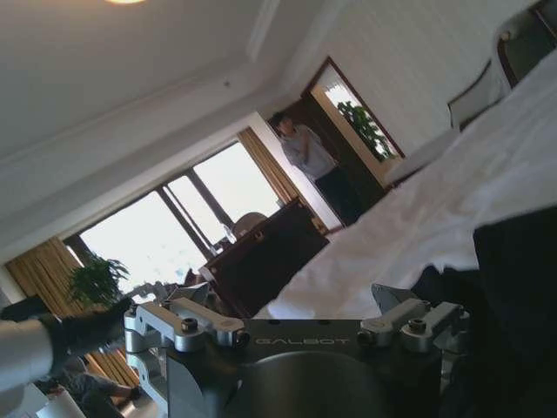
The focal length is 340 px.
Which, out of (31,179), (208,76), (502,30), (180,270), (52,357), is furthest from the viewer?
(180,270)

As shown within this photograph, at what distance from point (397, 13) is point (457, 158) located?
139.81 inches

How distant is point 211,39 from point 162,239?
2.748 m

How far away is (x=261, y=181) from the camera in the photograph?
5633 mm

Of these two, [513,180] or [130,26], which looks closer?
[513,180]

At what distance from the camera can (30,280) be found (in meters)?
4.100

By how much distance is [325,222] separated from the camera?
207.87 inches

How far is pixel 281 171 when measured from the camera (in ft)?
17.943

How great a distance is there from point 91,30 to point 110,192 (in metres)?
2.150

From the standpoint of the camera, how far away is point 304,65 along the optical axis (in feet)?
15.936

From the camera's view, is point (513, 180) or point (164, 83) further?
point (164, 83)

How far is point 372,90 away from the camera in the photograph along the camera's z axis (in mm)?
4275

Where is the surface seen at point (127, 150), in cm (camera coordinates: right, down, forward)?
(-176.9, -74.2, 408.9)

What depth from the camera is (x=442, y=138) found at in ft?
11.455

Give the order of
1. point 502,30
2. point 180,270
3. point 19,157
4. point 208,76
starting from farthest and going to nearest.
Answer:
point 180,270, point 208,76, point 19,157, point 502,30

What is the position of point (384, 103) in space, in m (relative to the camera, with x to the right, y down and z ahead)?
(1.369, -1.358, 4.244)

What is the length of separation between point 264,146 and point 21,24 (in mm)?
3727

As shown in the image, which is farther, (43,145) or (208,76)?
(208,76)

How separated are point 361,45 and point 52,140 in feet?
11.424

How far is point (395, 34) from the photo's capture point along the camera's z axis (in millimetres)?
3671

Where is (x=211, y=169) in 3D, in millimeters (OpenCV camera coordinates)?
(-1006, -674, 5415)

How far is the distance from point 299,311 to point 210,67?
12.549ft

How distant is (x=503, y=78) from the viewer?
2.533 metres
